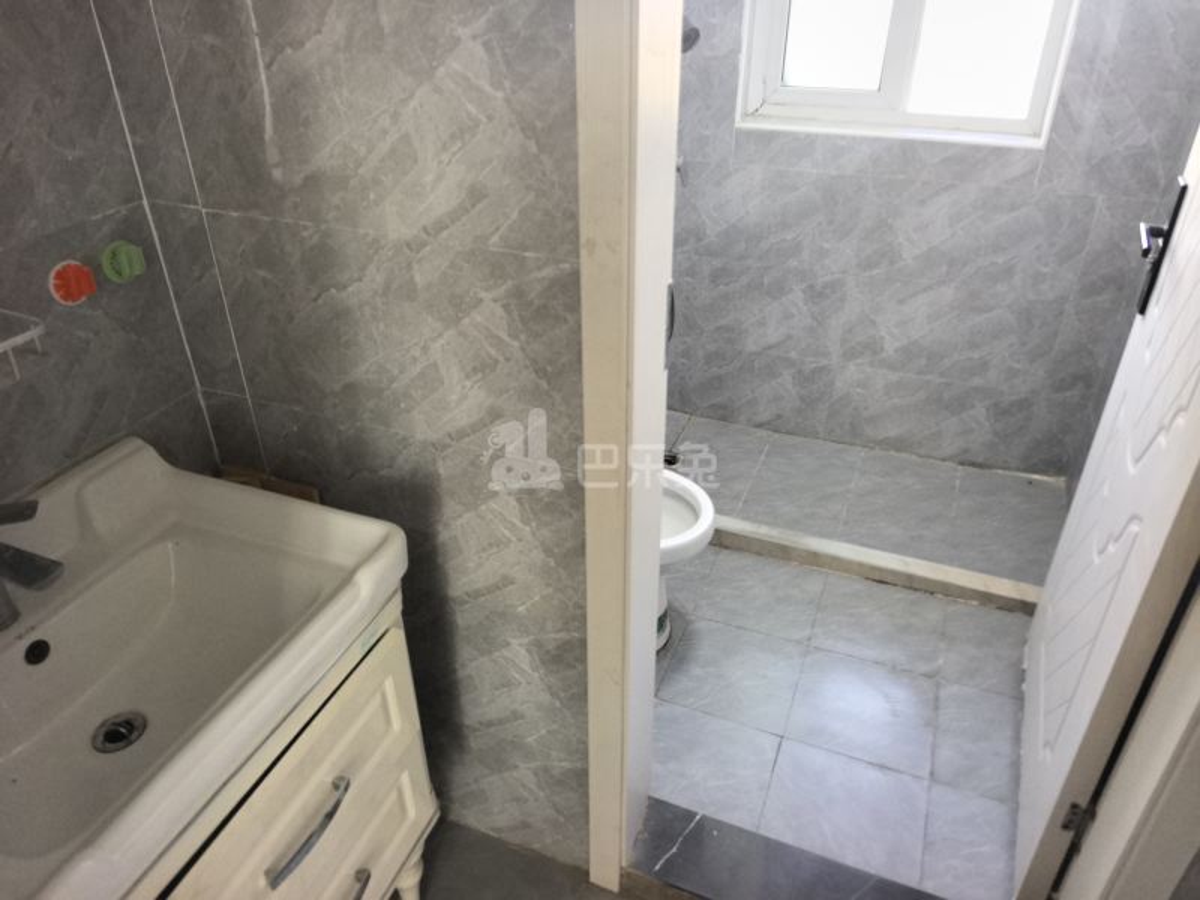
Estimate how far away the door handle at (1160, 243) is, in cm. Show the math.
Edges: (1183, 177), (1136, 312)
Physical size ≈ 25.3 cm
Size in the image = √((1183 - 1136)² + (312 - 177)²) = 143 px
Focal length ≈ 830 px
Depth = focal length × physical size / size in the image = 830 × 25.3 / 143 = 146.8 cm
